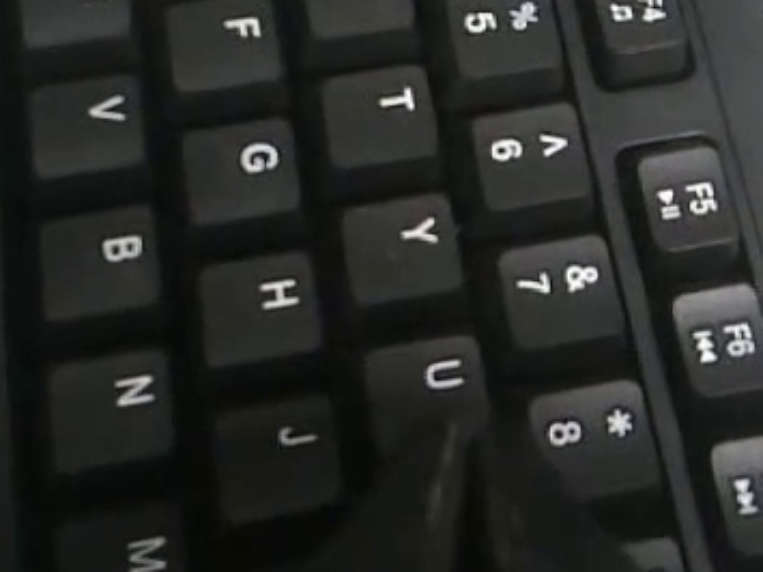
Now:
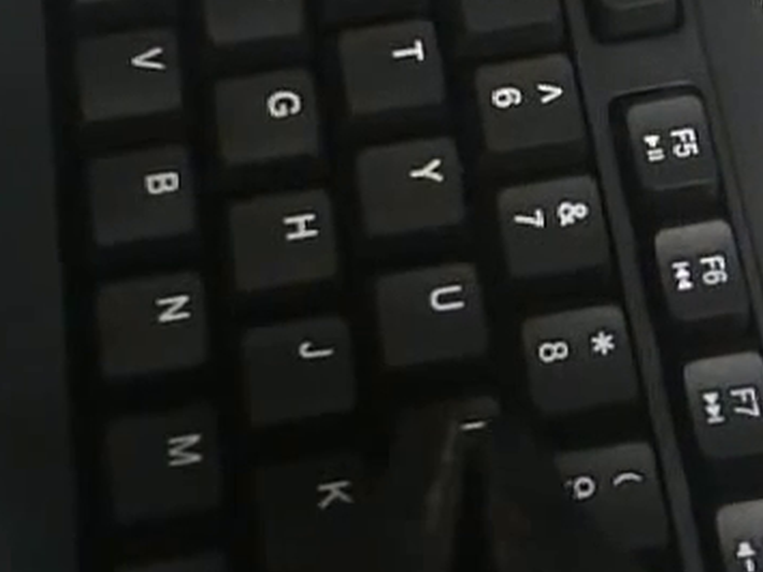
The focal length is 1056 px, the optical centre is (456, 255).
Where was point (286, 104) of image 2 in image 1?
[262, 158]
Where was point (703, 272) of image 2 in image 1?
[728, 342]
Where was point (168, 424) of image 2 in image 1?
[129, 527]
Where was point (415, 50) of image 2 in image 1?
[405, 98]
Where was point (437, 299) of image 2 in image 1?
[433, 376]
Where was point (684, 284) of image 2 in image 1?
[707, 357]
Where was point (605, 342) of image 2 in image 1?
[621, 423]
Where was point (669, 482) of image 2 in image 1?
out of view
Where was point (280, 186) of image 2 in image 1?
[256, 249]
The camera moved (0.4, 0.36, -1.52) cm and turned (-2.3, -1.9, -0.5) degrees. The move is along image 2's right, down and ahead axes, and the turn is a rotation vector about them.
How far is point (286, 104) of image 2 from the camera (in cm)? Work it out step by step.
Same point in image 1: (262, 158)
Lens distortion: small
Corrected for the turn = (262, 158) rotated by (2.3, 1.9, 0.5) degrees = (298, 114)
Shift in x = 298 − 286 = 12 px
Pixels from centre = 298 − 456 = -158 px
Depth = (focal length × move right − pixels from centre × move ahead) ÷ shift = (1056 × 0.4 − (-158) × (-1.52)) ÷ 12 = (422.4 − 240.16) ÷ 12 = 182.24 ÷ 12 = 15.2 cm
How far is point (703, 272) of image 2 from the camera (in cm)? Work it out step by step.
Same point in image 1: (728, 342)
Lens distortion: small
Corrected for the turn = (728, 342) rotated by (2.3, 1.9, 0.5) degrees = (764, 303)
Shift in x = 764 − 703 = 61 px
Pixels from centre = 764 − 456 = 308 px
Depth = (focal length × move right − pixels from centre × move ahead) ÷ shift = (1056 × 0.4 − 308 × (-1.52)) ÷ 61 = (422.4 − (-468.16)) ÷ 61 = 890.56 ÷ 61 = 14.6 cm
